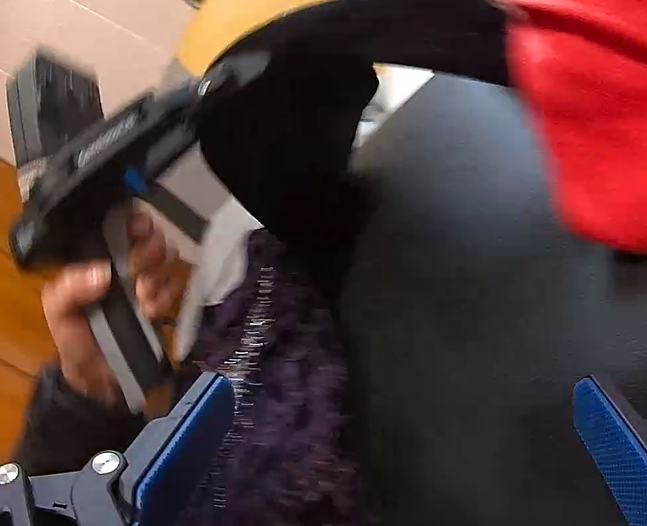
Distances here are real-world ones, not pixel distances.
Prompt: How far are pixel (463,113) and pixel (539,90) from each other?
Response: The segment joining pixel (463,113) and pixel (539,90) has a length of 15.6 cm.

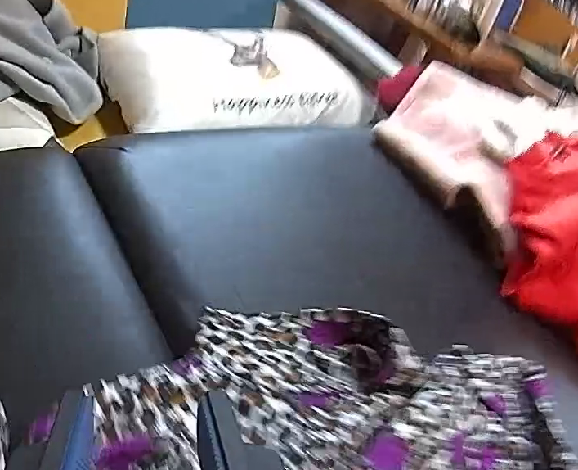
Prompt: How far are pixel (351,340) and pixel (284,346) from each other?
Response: The segment joining pixel (351,340) and pixel (284,346) has a length of 5.3 cm.

